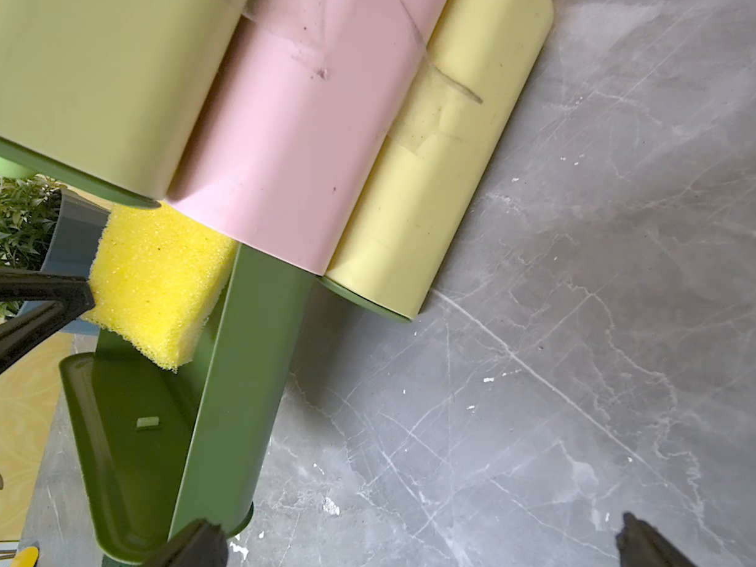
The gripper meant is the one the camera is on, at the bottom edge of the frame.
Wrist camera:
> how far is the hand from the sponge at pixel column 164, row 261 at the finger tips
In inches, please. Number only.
7.7
